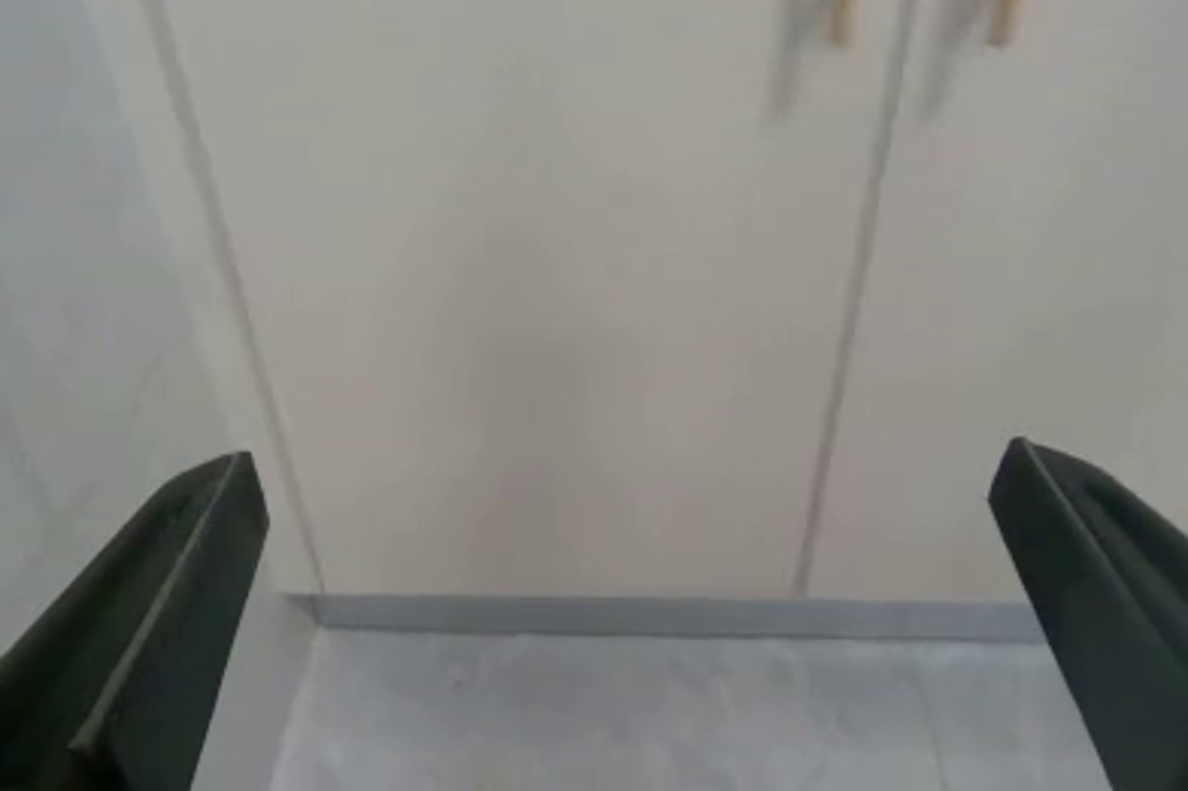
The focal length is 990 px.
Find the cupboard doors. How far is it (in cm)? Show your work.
Position in the image: (565, 240)
Edges: (246, 281), (850, 281)
Span in the image = 850 - 246 = 604 px
Real span: about 36.3 cm
Distance = focal length * real span / span in the image = 990 * 36.3 / 604 = 59.5 cm
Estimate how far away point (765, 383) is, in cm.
63.8
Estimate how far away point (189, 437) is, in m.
0.626
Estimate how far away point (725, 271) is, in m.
0.584
